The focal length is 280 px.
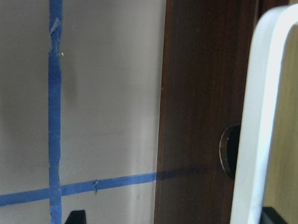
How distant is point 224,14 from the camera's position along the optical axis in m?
0.195

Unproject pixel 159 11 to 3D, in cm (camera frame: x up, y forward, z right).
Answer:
(9.6, 27.1, 1.0)

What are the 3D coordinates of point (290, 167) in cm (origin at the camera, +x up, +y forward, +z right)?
(-2.9, 14.6, 7.4)

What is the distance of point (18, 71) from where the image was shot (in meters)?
0.227

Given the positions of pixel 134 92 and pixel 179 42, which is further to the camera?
pixel 134 92

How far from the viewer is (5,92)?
226 mm

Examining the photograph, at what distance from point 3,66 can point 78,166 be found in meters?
0.109

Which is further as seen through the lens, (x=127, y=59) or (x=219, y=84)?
(x=127, y=59)

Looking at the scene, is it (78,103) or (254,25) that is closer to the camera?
(254,25)

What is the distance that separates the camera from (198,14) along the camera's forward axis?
0.728ft

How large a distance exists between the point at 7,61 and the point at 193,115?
15.5 cm

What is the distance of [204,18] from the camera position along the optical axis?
0.217m

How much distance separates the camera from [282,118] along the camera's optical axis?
0.489 feet

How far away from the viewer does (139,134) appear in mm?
290

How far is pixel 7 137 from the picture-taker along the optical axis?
0.770 ft

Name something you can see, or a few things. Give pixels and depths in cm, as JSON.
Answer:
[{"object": "drawer", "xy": [194, 119], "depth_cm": 23.6}, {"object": "white bar handle", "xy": [255, 137], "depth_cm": 13.4}]

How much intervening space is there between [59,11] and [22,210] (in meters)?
0.176
